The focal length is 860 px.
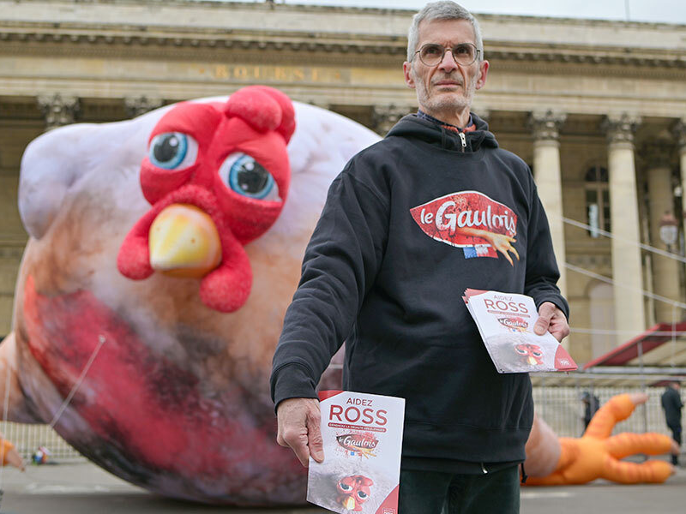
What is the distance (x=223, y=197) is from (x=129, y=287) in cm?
104

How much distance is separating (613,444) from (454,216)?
21.6 feet

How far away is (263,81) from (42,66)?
7082mm

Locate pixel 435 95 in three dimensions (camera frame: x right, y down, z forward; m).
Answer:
(0.26, -0.46, 2.42)

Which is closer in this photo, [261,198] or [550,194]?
[261,198]

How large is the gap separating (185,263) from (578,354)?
96.8 ft

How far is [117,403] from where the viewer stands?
5999mm

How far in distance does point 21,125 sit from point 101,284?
28.1 m

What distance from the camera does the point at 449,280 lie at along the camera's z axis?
2276 millimetres

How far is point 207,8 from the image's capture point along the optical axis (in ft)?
96.8

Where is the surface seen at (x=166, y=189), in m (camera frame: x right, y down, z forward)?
(-1.08, -0.41, 5.33)

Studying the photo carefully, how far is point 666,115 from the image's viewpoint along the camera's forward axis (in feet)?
99.3

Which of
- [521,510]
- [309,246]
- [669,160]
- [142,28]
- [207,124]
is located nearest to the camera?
[309,246]

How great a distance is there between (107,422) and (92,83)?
2389 cm

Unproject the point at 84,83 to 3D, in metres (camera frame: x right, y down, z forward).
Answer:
(-8.34, -5.61, 28.06)

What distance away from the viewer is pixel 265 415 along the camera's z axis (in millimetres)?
5892

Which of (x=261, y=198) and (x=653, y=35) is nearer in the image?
(x=261, y=198)

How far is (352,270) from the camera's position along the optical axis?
220 cm

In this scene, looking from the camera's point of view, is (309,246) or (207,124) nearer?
(309,246)

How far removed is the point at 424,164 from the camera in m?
2.42

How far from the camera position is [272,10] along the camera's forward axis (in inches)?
1176

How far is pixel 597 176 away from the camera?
35.0 meters

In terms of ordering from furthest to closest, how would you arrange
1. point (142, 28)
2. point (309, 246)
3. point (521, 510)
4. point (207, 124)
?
1. point (142, 28)
2. point (521, 510)
3. point (207, 124)
4. point (309, 246)
